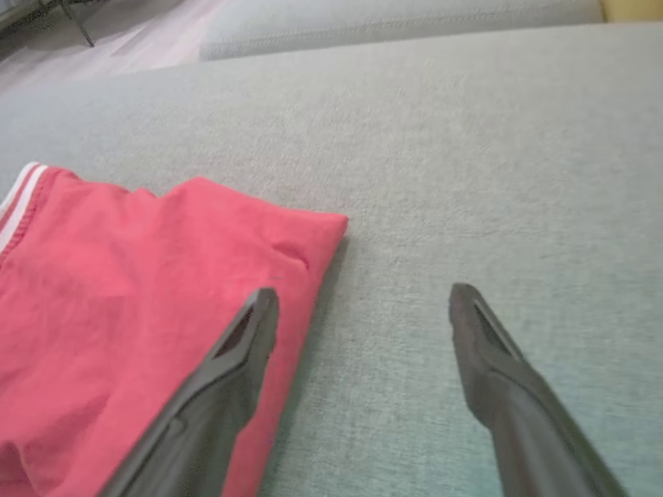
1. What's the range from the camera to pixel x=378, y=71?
Maybe 13 inches.
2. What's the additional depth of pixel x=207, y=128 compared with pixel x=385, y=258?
Looks like 5 inches.
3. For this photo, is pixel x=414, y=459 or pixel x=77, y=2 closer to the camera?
pixel x=414, y=459
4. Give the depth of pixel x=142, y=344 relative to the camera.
Close to 6 inches.
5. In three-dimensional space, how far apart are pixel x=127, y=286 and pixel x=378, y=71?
Looks like 10 inches.
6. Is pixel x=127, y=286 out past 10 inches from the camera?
nope
